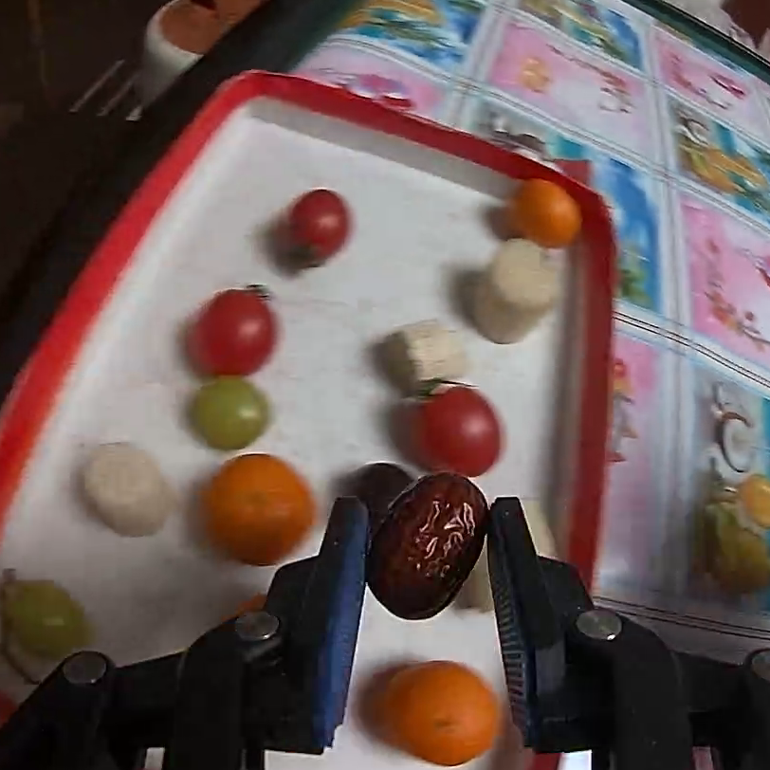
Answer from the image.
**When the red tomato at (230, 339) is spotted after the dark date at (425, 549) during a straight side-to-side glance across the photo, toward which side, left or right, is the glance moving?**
left

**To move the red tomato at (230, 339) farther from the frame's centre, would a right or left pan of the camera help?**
right

